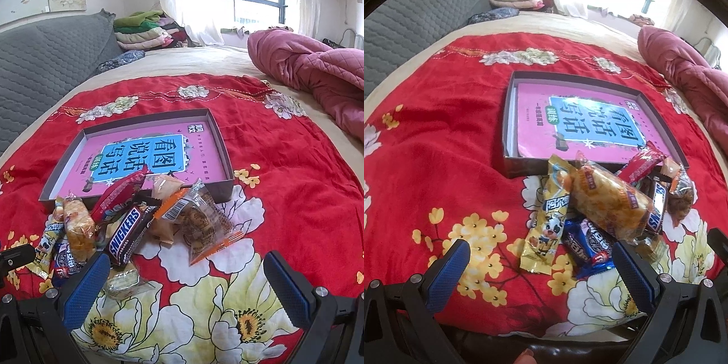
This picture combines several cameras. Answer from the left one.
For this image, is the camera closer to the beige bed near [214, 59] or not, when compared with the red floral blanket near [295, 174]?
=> No.
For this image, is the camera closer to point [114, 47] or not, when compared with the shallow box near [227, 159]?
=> No.
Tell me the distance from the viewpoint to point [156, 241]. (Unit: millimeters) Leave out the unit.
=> 211
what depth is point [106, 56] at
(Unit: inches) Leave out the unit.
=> 48
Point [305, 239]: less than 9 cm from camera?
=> No.
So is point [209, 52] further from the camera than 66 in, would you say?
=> No.
